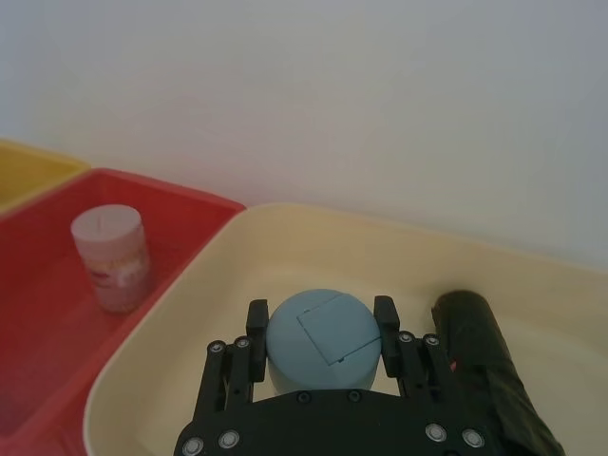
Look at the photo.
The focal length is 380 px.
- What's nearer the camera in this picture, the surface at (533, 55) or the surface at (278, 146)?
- the surface at (533, 55)
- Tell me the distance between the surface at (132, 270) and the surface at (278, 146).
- Straight line: 7.5 in.
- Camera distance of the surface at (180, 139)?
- 16.9 in from the camera.
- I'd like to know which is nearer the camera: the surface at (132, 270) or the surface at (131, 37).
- The surface at (132, 270), it seems.
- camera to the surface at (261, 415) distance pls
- I'd say 4.2 in.
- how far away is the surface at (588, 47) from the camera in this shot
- 11.1 in.
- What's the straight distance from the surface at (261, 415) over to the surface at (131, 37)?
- 16.1 in or so.
